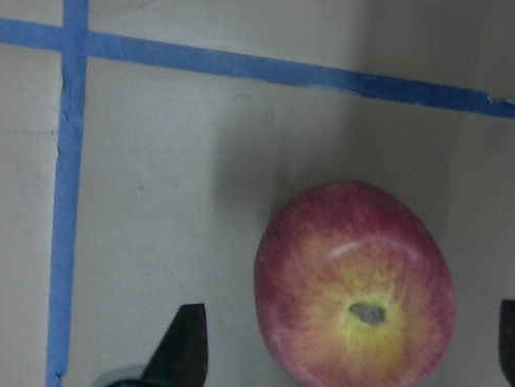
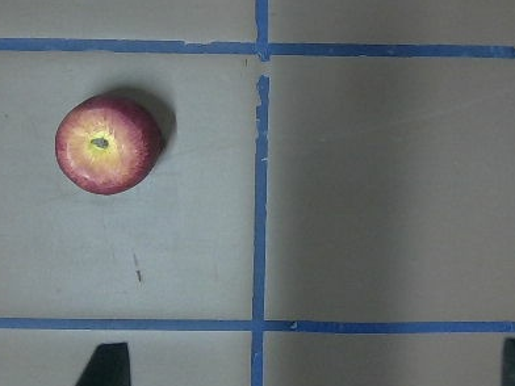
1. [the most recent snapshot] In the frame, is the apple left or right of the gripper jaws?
Left
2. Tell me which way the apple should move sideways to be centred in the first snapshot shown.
Left
